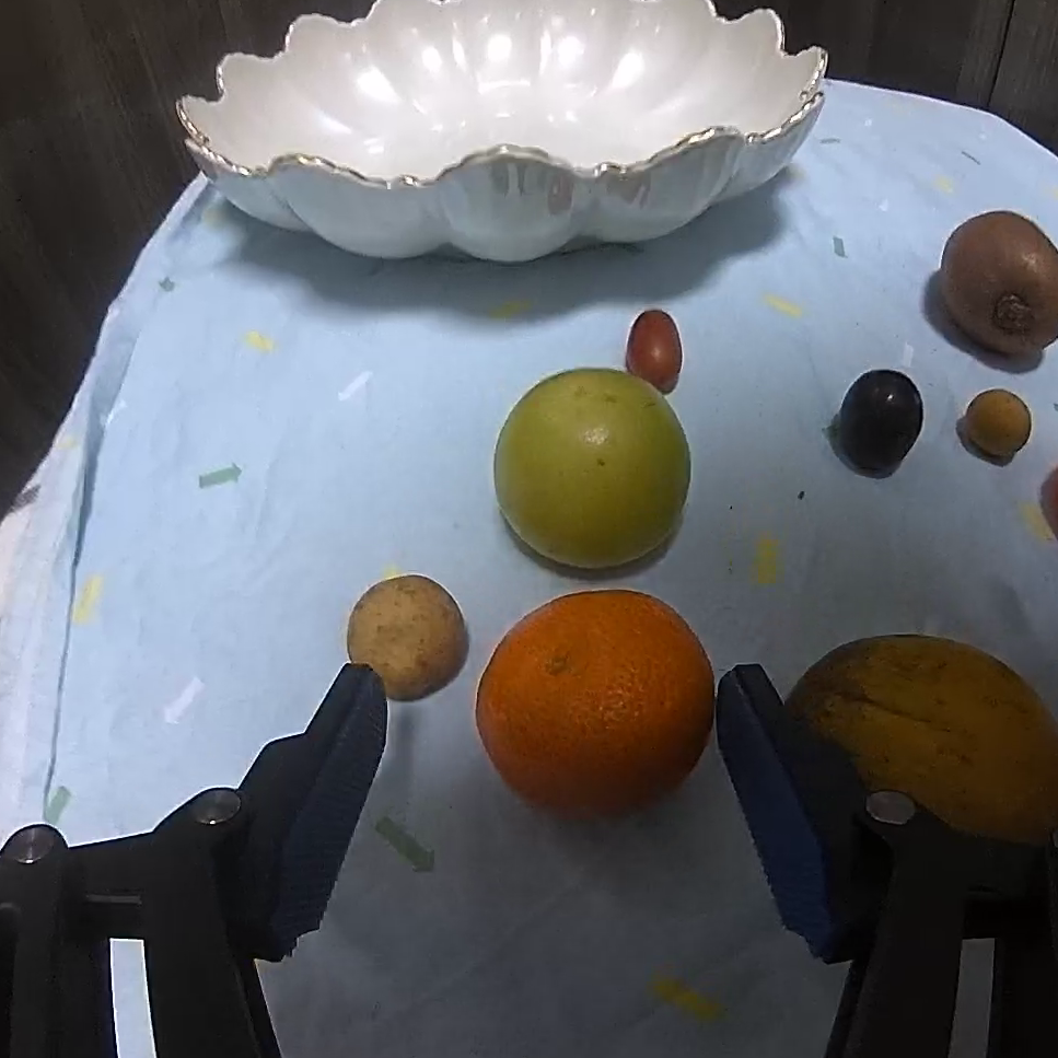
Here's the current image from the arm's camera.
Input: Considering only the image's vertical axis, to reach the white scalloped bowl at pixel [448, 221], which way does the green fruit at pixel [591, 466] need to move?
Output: up
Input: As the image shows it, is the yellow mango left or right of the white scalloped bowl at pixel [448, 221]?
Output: right
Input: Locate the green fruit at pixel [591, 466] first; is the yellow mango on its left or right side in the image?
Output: right
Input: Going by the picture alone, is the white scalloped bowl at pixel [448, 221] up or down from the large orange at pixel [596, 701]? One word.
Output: up
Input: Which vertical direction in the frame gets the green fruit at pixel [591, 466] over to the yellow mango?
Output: down
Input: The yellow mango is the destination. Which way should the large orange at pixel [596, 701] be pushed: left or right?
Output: right
